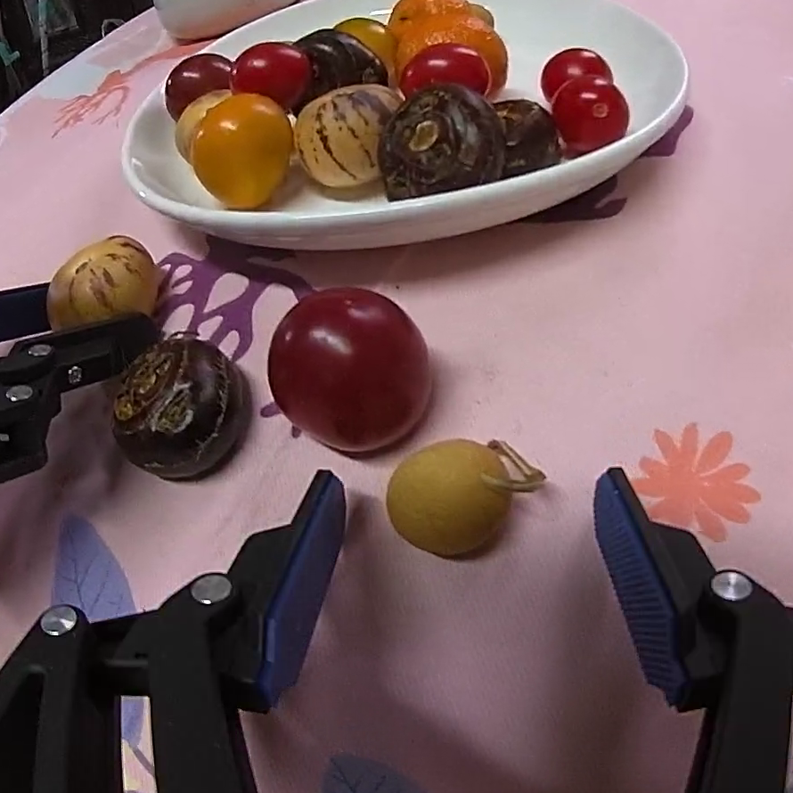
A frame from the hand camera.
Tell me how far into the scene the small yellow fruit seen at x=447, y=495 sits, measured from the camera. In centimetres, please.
It's 11.1 cm away.

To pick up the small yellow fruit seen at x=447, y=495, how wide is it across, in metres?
Around 0.027 m across.

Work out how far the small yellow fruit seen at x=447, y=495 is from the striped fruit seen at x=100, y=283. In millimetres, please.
Around 131 mm, point to point.

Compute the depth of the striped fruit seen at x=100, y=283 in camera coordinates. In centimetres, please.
It's roughly 14.7 cm from the lens.

